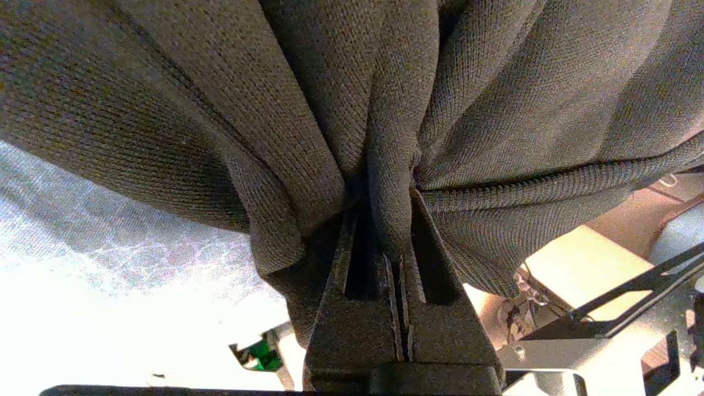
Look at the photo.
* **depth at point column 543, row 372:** 0.27 m
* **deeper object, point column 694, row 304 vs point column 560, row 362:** point column 694, row 304
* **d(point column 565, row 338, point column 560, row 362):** 0.03 m
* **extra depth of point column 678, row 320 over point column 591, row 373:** 0.04 m
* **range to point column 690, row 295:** 0.32 m
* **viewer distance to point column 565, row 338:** 0.30 m
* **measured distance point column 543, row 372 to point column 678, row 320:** 0.15 m
